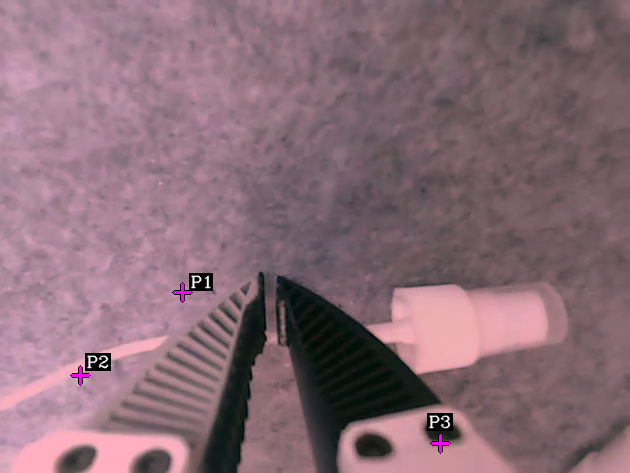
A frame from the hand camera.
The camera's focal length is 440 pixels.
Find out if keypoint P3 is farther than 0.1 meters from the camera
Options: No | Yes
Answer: No
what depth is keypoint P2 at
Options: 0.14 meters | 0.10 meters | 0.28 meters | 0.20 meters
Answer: 0.14 meters
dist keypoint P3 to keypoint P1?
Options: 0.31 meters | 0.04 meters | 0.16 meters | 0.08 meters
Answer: 0.08 meters
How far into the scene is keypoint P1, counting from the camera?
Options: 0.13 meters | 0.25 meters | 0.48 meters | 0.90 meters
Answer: 0.13 meters
